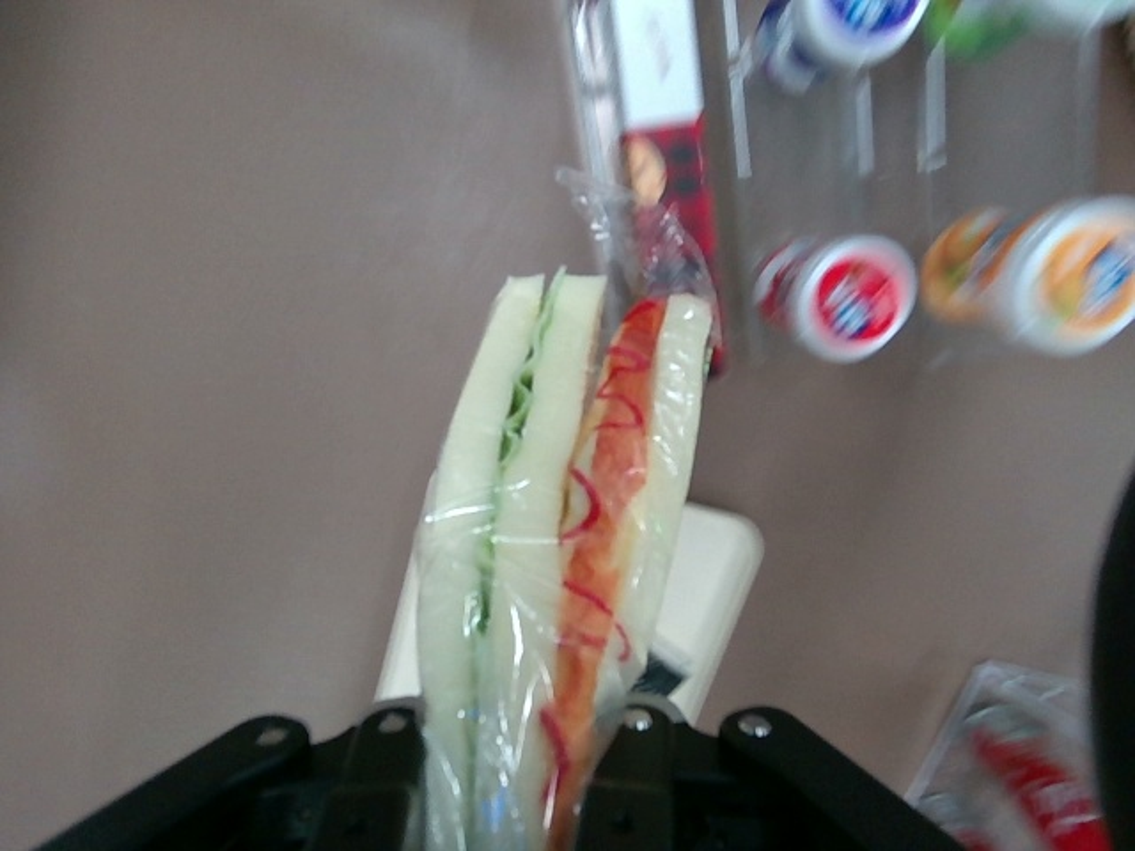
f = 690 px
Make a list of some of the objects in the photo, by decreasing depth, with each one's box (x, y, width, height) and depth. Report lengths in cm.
1. clear plastic organizer: [568, 0, 530, 365]; 46.7 cm
2. red and white box: [610, 0, 110, 287]; 35.0 cm
3. bottle with orange label: [920, 197, 215, 159]; 26.9 cm

